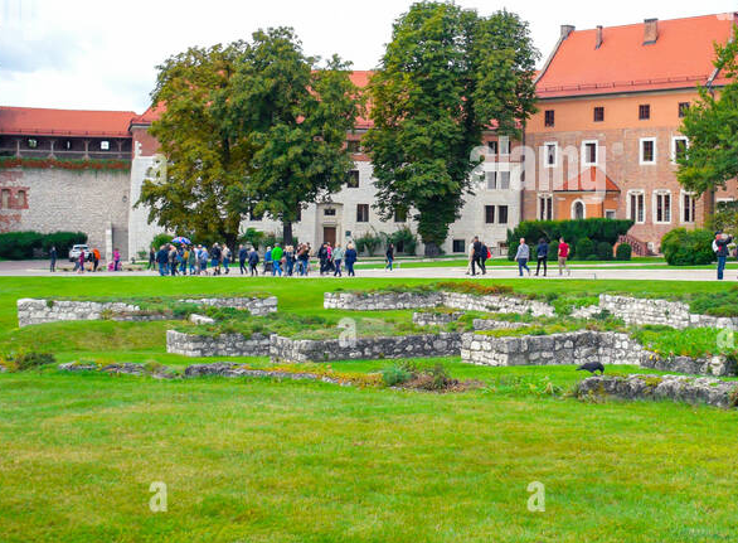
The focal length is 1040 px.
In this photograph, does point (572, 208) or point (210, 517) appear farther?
point (572, 208)

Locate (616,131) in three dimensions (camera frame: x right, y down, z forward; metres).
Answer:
(18.44, -10.45, 76.17)

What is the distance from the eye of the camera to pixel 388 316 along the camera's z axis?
28.5m

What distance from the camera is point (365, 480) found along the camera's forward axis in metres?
9.38

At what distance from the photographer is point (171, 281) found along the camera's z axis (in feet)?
140

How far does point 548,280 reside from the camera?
35.7m

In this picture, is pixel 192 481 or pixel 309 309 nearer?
pixel 192 481

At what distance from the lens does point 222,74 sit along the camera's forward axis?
6247cm

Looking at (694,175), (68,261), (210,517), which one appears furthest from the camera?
(68,261)

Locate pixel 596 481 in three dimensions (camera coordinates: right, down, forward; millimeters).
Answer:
(2042, 1897, 9290)

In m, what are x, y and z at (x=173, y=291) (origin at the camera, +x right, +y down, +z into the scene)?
(-6.51, 0.65, 37.09)

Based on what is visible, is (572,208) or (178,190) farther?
(572,208)

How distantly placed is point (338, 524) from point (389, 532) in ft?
1.48

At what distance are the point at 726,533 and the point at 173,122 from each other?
186 ft

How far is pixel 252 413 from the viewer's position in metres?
13.1

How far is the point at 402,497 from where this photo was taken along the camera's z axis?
8822 millimetres

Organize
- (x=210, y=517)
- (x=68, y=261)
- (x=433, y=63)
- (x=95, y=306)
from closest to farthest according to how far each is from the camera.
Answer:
(x=210, y=517) < (x=95, y=306) < (x=433, y=63) < (x=68, y=261)

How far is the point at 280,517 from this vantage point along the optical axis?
8291 millimetres

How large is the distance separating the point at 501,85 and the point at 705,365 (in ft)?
177

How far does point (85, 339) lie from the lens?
2501cm

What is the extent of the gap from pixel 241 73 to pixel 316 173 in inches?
278

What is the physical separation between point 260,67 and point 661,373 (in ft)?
159

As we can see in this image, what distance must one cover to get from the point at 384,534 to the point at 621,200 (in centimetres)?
7099
